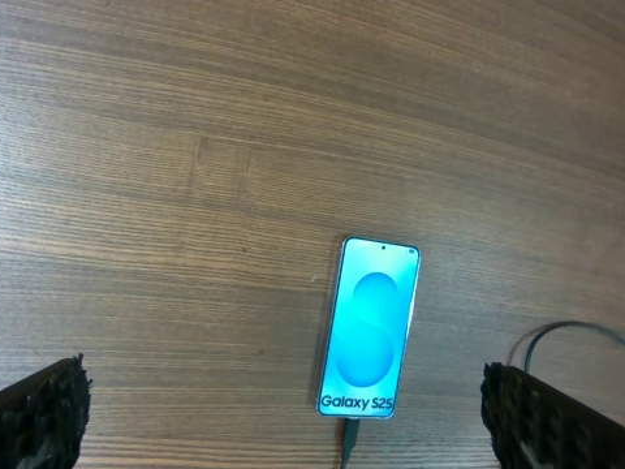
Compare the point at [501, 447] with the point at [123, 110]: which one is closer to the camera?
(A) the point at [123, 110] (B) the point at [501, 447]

B

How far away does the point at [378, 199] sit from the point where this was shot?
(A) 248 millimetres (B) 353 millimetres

B

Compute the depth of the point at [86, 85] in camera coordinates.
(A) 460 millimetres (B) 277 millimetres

B

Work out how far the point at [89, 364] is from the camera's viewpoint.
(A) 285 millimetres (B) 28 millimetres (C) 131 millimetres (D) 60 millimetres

A

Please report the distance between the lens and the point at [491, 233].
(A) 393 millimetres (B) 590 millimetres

A

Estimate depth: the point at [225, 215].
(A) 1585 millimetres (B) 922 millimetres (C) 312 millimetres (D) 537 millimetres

C

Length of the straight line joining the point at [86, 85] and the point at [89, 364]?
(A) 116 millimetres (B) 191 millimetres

B

